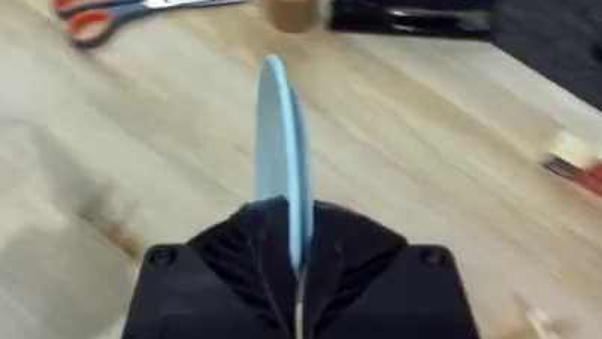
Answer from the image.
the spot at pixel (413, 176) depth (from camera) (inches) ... 21
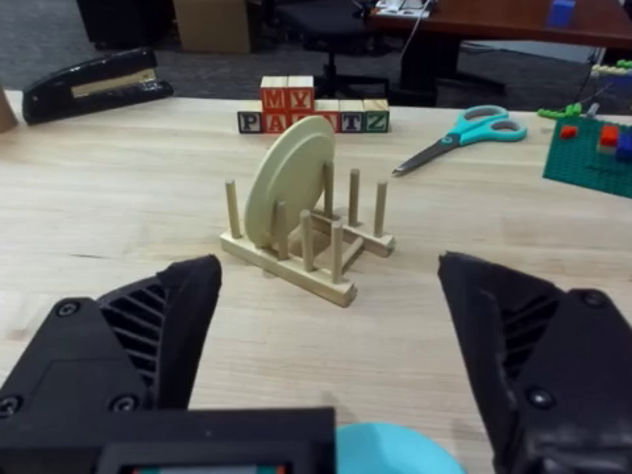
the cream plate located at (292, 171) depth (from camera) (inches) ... 14
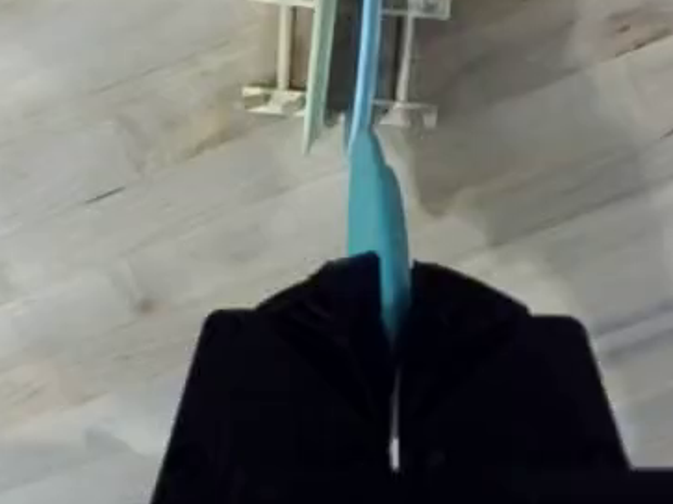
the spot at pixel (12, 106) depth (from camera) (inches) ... 19
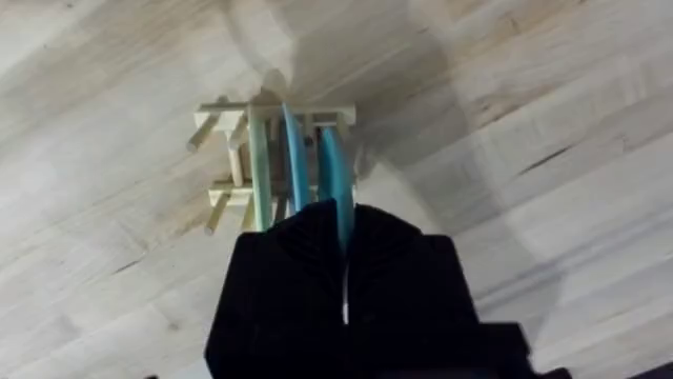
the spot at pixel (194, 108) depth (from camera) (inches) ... 12
